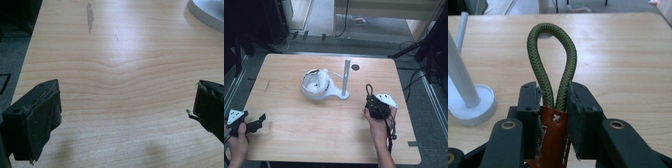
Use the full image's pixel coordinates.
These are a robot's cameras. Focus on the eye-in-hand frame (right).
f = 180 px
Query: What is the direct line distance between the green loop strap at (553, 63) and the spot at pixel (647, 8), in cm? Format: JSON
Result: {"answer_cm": 200.1}
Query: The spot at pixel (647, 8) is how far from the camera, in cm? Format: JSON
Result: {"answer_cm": 193.5}
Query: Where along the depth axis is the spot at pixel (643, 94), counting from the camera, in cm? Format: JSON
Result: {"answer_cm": 25.6}
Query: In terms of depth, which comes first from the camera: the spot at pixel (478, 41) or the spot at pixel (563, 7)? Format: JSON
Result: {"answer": "spot at pixel (478, 41)"}
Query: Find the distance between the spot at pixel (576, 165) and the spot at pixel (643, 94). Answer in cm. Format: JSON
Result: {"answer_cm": 13.8}
